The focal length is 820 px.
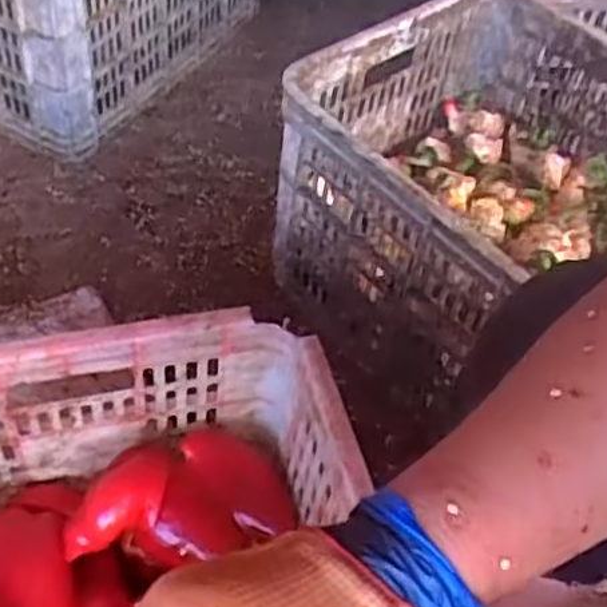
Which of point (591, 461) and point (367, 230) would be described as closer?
point (591, 461)

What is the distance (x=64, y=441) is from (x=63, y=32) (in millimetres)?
509

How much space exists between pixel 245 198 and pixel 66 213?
23.1 cm

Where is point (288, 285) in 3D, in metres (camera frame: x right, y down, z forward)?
(-0.019, -0.022, 0.967)

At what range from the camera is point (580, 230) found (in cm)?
89.5

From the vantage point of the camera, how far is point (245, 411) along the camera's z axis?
69.7 centimetres

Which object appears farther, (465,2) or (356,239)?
(465,2)

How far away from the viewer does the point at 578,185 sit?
3.056ft

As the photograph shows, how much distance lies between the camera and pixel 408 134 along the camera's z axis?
1.03 m

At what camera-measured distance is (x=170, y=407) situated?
66.2 cm

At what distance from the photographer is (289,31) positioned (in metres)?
1.30

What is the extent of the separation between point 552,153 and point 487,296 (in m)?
0.31

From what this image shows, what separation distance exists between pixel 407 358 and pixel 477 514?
585 millimetres

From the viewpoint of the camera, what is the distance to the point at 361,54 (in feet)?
2.74

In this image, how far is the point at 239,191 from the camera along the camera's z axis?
3.526 feet

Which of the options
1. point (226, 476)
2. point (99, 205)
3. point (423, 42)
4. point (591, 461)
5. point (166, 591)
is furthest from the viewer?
point (99, 205)

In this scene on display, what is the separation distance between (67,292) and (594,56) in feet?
2.15

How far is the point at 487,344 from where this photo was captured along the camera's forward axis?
18.16 inches

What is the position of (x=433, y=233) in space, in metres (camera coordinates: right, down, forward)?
(0.113, -0.062, 0.716)

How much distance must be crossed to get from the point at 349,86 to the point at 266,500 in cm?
44.4

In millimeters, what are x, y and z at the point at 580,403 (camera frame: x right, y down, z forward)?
(104, 37, 321)

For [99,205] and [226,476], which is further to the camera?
[99,205]

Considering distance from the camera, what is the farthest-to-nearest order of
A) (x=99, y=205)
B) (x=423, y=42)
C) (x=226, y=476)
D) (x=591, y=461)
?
(x=99, y=205)
(x=423, y=42)
(x=226, y=476)
(x=591, y=461)
